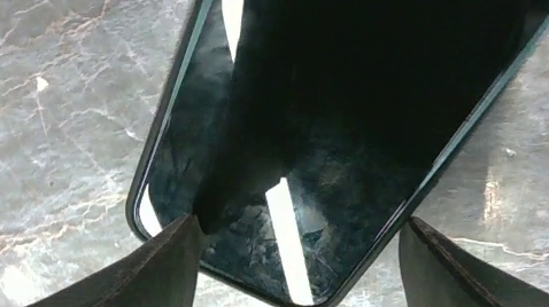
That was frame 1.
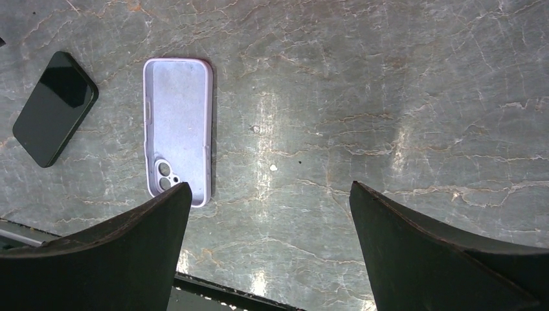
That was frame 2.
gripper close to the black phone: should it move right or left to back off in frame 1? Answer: Left.
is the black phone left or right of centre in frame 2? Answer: Left.
